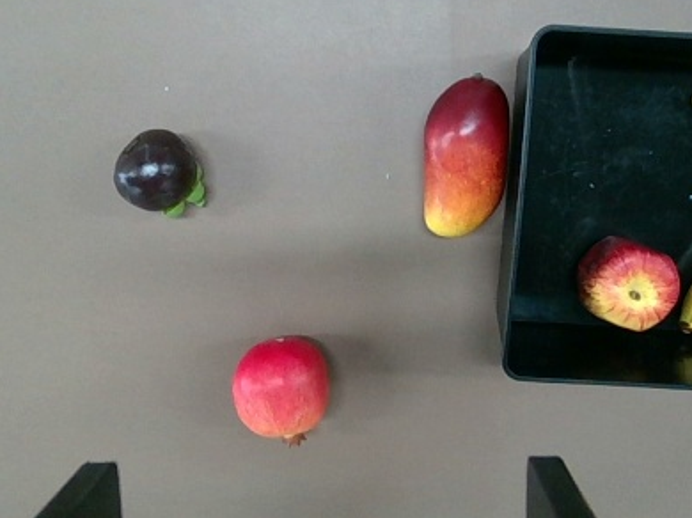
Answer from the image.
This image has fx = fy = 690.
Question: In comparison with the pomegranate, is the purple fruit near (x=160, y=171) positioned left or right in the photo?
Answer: left

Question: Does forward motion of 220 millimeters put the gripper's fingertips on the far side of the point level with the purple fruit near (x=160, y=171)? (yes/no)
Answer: No.

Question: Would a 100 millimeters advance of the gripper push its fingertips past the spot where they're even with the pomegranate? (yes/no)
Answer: No.

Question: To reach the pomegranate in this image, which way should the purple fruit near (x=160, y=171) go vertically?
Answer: down

